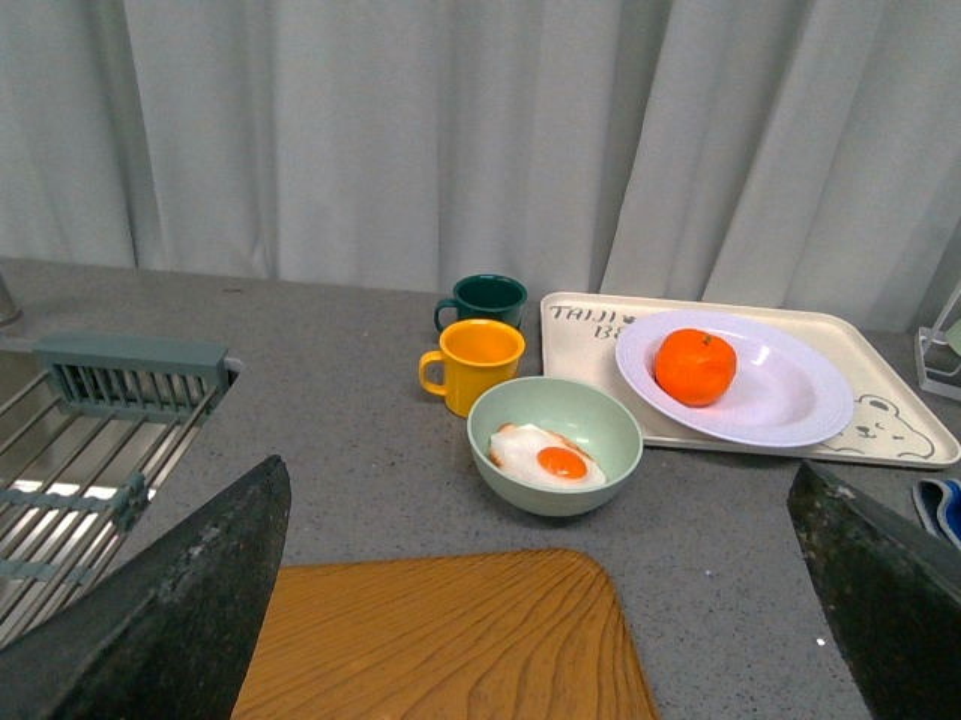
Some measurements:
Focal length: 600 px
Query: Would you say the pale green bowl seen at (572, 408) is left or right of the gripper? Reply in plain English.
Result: The pale green bowl? right.
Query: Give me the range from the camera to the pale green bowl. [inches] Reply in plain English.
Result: Close to 20.3 inches.
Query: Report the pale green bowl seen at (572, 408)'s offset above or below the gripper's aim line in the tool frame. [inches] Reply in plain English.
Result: Move 8.7 inches down.
